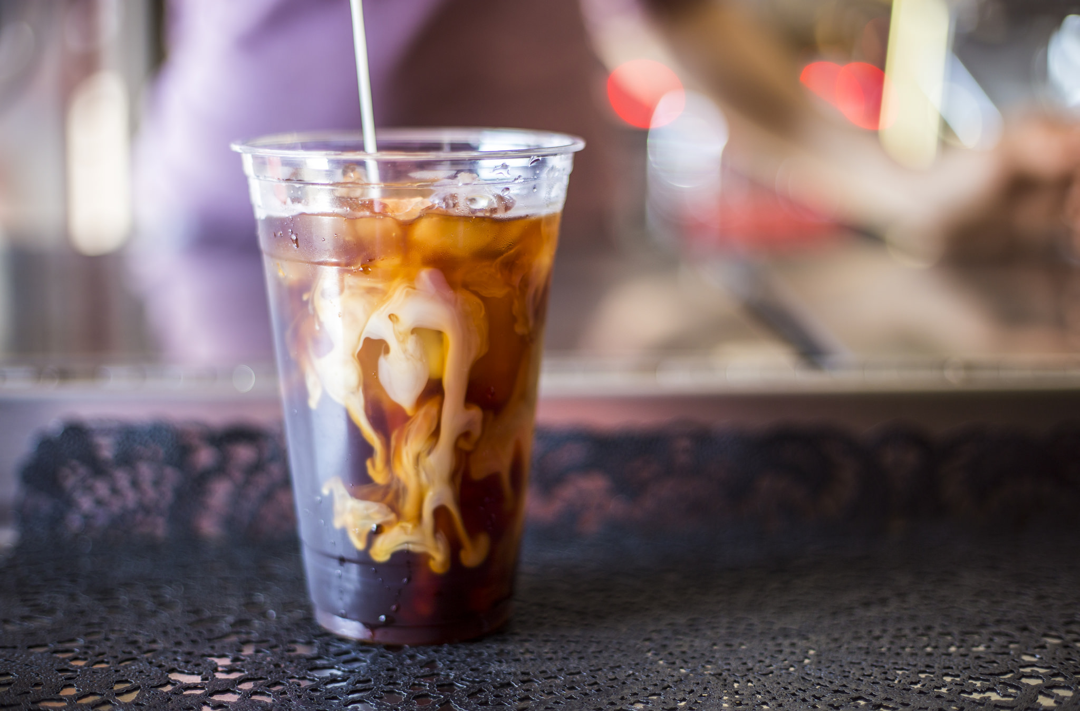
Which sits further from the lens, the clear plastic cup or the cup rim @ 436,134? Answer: cup rim
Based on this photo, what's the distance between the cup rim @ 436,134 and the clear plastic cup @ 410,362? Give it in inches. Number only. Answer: 3.5
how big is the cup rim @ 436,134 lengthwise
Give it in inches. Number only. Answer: 3.9
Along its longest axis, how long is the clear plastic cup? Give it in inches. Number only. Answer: 5.3
